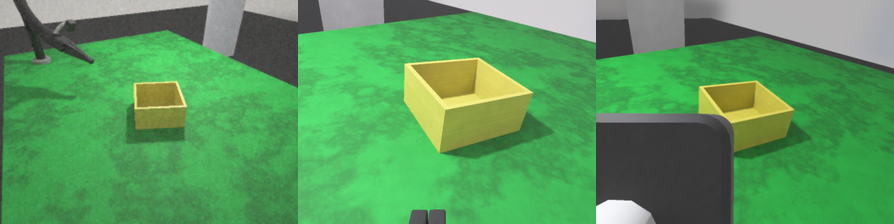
**Is it the case that the bin at 461,89 lies farther from the camera than the spot at pixel 493,144? (yes/no)**
Yes

**Estimate the depth separation of the spot at pixel 475,64 relative to the spot at pixel 478,200.**
Around 0.205 metres

**I need the actual distance from the spot at pixel 493,144 to the spot at pixel 478,200, not the on-screen one.**
Around 0.118 metres

**What's the camera depth reading for the spot at pixel 321,194?**
Around 0.268 metres

